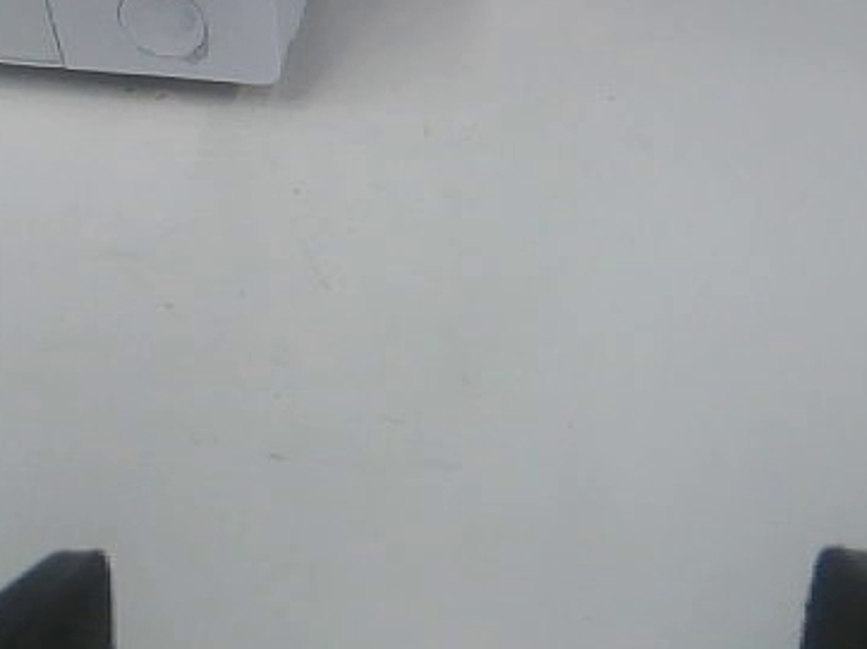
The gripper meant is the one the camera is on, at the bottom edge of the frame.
Q: Is the gripper's aim off the round button @ (161,17) by no more than 5 cm?
A: no
Q: What's the forward offset of the round button @ (161,17) from the fingertips along the tool axis in centimeters? Digits only.
A: 40.6
